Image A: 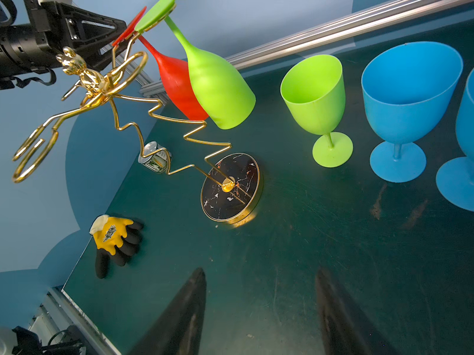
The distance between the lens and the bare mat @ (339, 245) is 0.30 m.
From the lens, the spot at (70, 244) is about 0.73 m away.
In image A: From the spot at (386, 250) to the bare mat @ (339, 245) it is 0.06 m.
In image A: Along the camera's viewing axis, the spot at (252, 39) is 0.53 m out.
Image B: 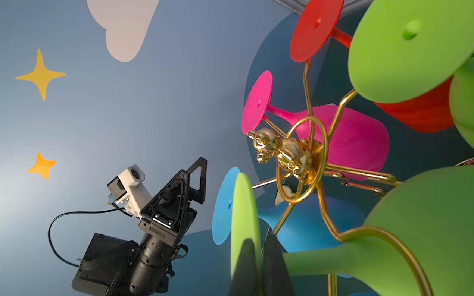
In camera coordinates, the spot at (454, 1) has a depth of 0.10 m.
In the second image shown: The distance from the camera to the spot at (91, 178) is 0.70 m.
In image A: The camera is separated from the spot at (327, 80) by 0.28 m.
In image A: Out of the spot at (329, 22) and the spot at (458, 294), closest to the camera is the spot at (458, 294).
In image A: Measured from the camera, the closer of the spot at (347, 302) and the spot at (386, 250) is the spot at (347, 302).
